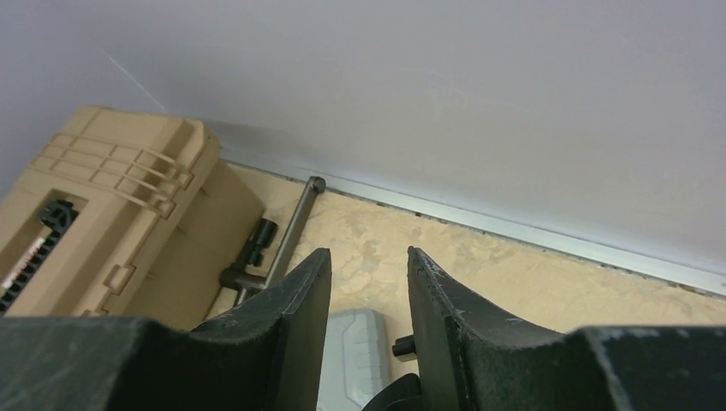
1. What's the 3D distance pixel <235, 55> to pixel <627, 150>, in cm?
40.4 centimetres
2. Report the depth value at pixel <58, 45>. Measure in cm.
52.5 centimetres
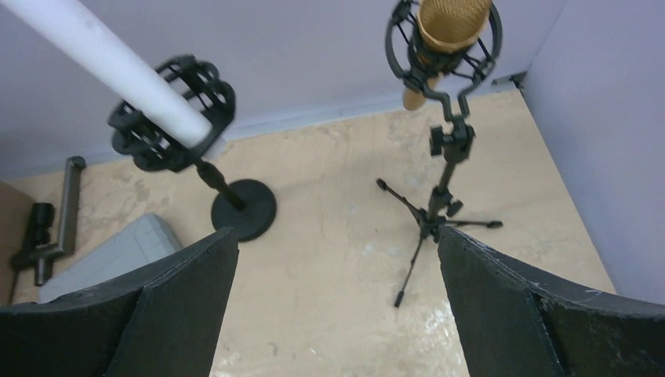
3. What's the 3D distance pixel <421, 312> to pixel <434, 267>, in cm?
6.8 centimetres
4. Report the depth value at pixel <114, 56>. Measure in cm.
23.8 centimetres
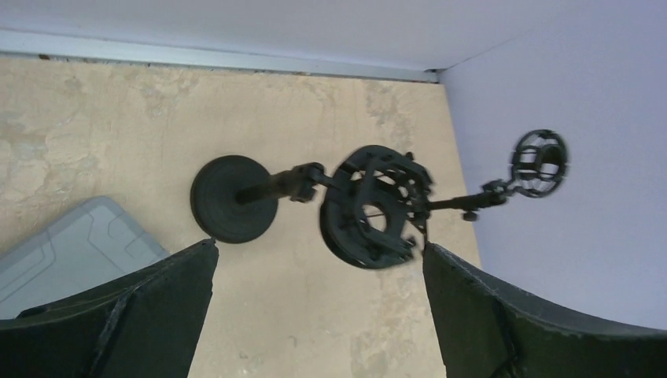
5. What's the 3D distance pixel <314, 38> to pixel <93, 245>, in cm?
36.5 centimetres
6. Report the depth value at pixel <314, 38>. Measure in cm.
47.4 centimetres
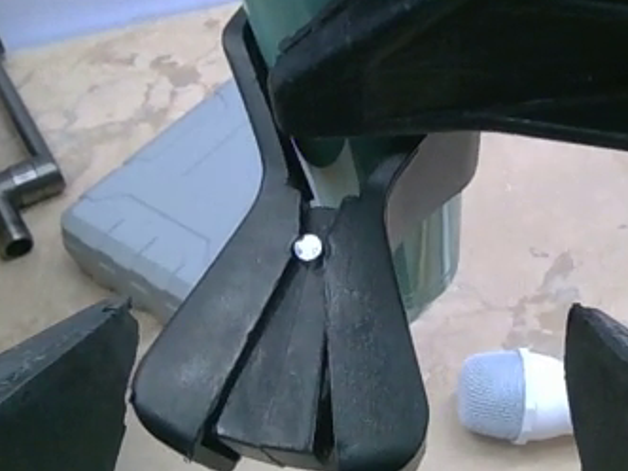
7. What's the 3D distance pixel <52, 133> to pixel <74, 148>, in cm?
2.5 centimetres
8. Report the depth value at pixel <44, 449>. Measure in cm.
11.1 centimetres
